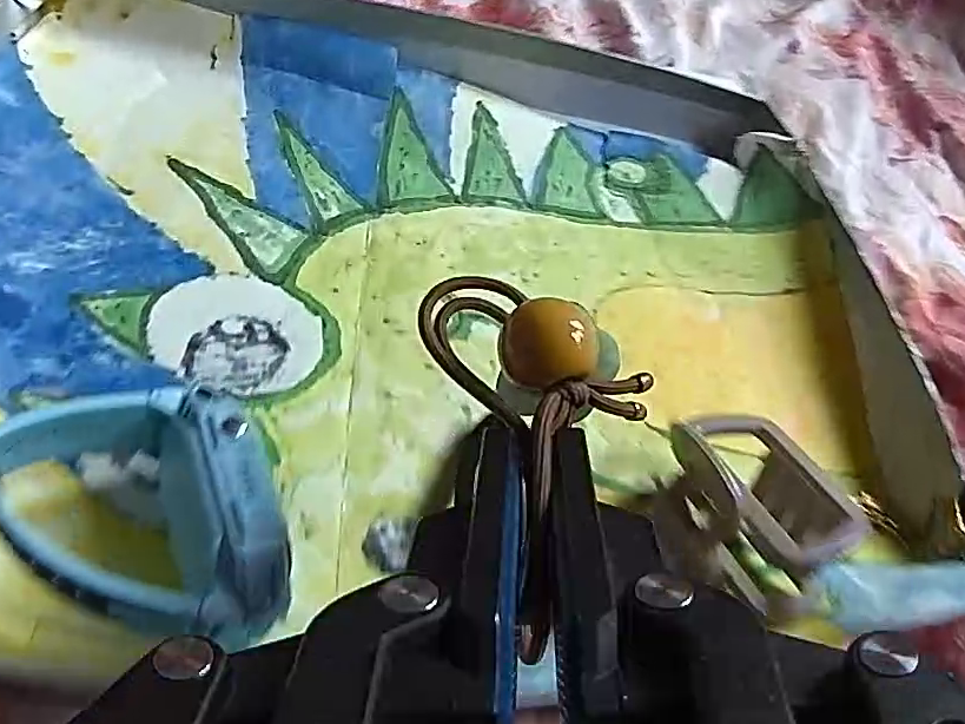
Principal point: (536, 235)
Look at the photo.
### What translation vector, in mm, points from the camera to the yellow bead? Axes: x right, y down, z forward.
4, 13, 125

### Using the camera axes x right, y down, z forward, what are the x, y, z coordinates of the light-blue watch in mm?
-65, 44, 130

